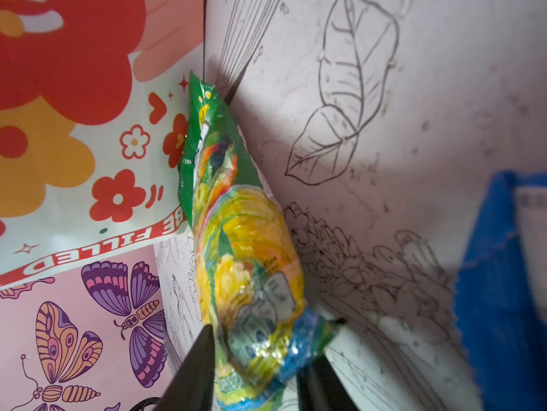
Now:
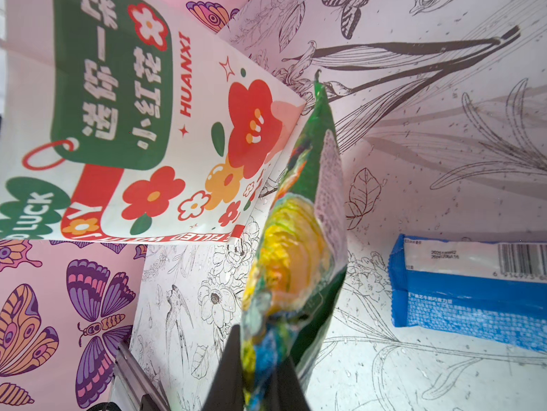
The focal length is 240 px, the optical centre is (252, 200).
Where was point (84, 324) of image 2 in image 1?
[120, 320]
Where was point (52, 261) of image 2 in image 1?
[64, 273]
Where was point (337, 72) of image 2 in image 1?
out of view
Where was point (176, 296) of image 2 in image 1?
[177, 288]
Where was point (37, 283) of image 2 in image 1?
[58, 297]
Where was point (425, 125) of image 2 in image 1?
out of view
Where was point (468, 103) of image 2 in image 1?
out of view
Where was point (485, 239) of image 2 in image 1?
out of view
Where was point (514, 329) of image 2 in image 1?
out of view
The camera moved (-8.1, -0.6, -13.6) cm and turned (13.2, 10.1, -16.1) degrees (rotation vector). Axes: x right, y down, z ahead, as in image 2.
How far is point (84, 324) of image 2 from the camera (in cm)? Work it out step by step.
Match in image 1: (120, 320)
Lens distortion: small, but non-square pixels can throw off triangulation
Depth by eye ≈ 57.9 cm
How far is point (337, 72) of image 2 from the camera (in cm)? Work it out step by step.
Match in image 1: out of view, so can't triangulate
Depth by eye ≈ 27.8 cm
